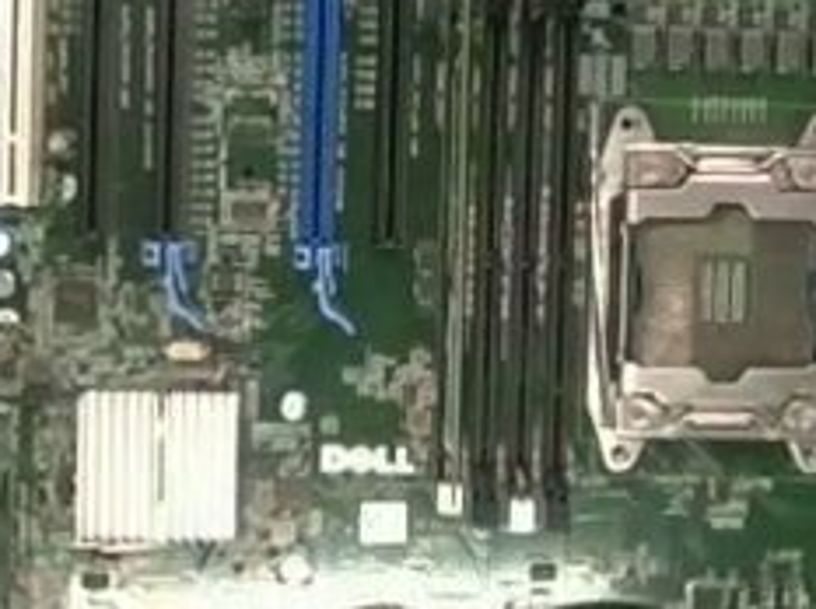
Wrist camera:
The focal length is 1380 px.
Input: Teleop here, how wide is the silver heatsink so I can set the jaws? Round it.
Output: ~4 centimetres
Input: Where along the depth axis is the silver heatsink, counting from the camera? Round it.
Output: ~38 centimetres
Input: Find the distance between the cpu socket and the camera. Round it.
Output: ~39 centimetres
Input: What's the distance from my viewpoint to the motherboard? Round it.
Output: ~39 centimetres
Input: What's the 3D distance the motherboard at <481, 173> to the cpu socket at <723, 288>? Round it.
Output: ~8 centimetres
